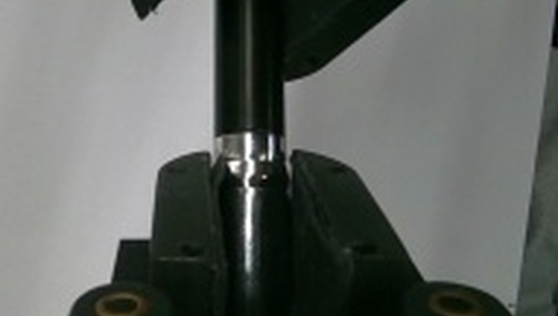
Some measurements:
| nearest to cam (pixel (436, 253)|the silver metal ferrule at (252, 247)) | silver metal ferrule at (252, 247) |
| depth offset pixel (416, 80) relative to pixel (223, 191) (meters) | 0.143 |
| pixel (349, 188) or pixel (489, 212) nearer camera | pixel (349, 188) |
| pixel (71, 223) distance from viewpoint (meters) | 0.195 |
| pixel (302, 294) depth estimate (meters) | 0.085 |
